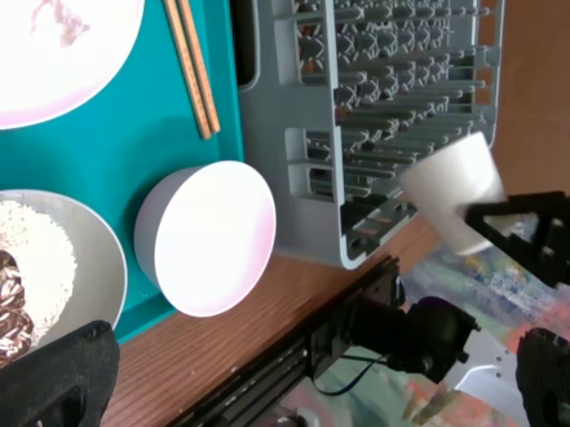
Q1. Tell me how much farther the gripper must advance to line up with the pale pink bowl located at column 204, row 228.
A1. The forward distance from the fingertips along the gripper's axis to the pale pink bowl located at column 204, row 228 is 236 mm.

Q2. In this wrist-cam shot, is the pale pink bowl located at column 204, row 228 right of the fingers? Write 1 for yes and 0 for no.
A2. 0

